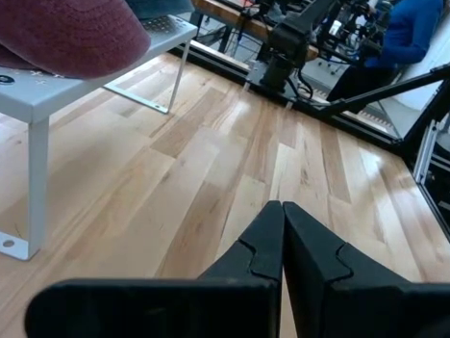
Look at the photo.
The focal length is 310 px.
sideways move to the hat @ 74,33: 11.8 centimeters left
the hat @ 74,33 z distance from camera: 18.5 centimeters
